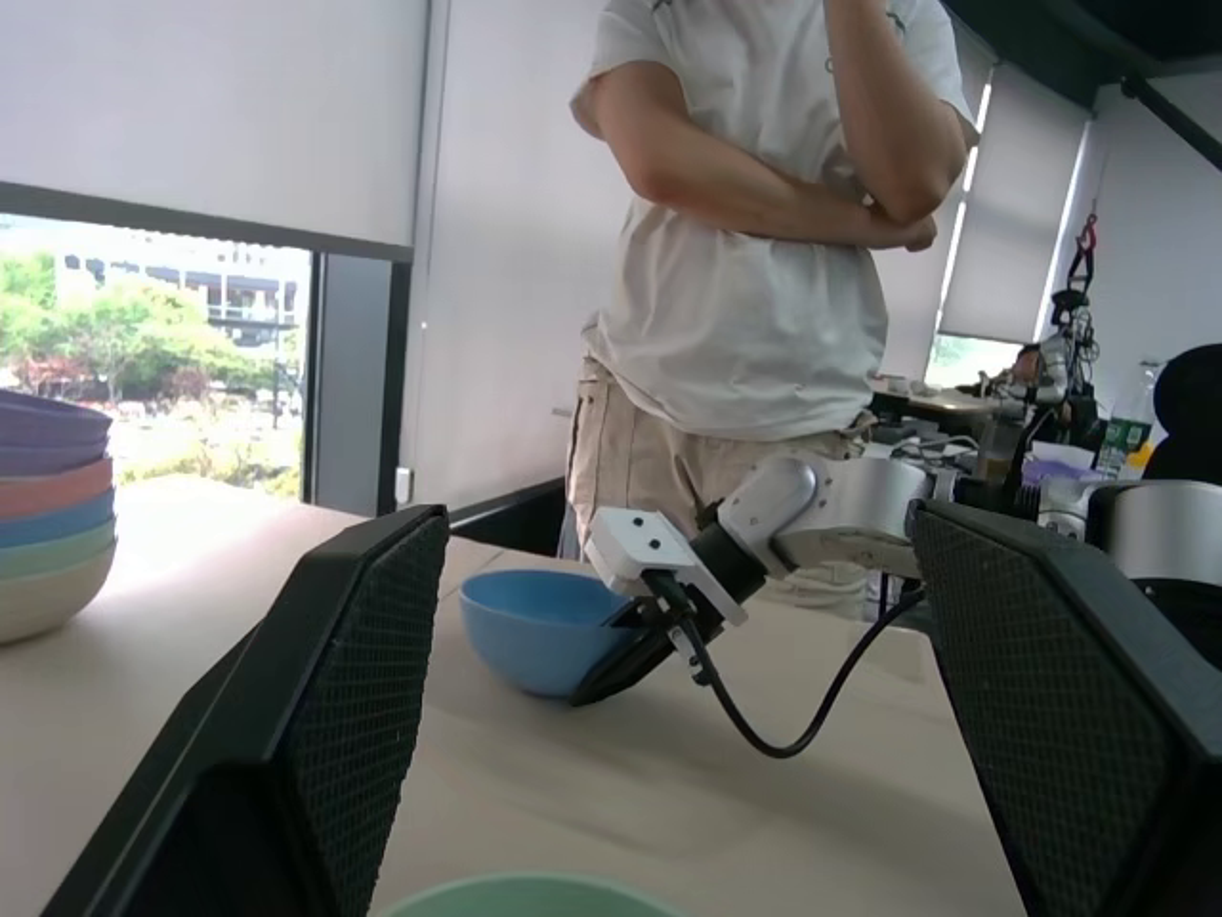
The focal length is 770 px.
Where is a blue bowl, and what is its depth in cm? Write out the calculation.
Pixel: (537, 631)
Endpoints: (468, 635), (634, 635)
Size in the image = 634 - 468 = 166 px
Real size ≈ 10.0 cm
Depth = focal length · real size / size in the image = 770 · 10.0 / 166 = 46.4 cm
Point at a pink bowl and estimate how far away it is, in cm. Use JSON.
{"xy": [41, 495], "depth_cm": 41.3}
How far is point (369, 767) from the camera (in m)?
0.07
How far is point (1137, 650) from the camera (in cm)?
6.4
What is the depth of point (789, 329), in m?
0.85
